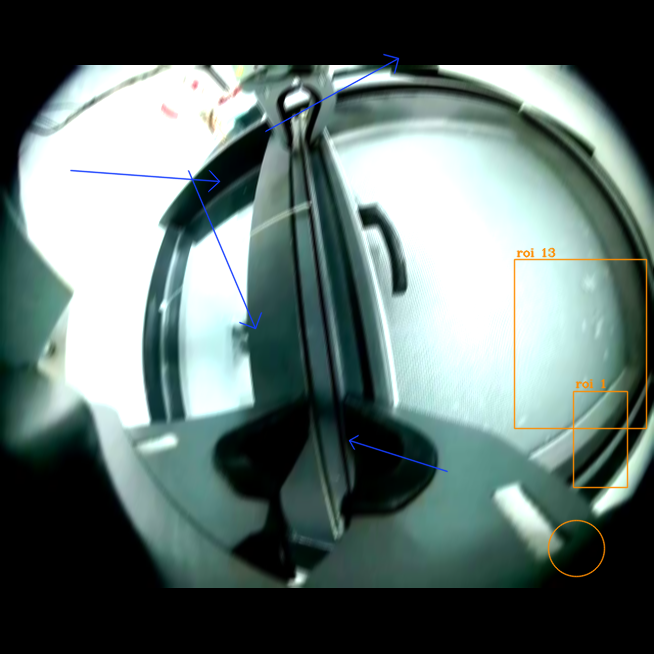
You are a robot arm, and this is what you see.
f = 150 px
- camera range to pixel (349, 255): 11.7 centimeters
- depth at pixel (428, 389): 15.5 centimeters
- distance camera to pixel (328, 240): 12.4 centimeters
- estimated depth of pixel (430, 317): 16.6 centimeters
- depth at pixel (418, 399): 15.4 centimeters
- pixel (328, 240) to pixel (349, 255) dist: 2.5 centimeters
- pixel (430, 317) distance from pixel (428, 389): 8.6 centimeters
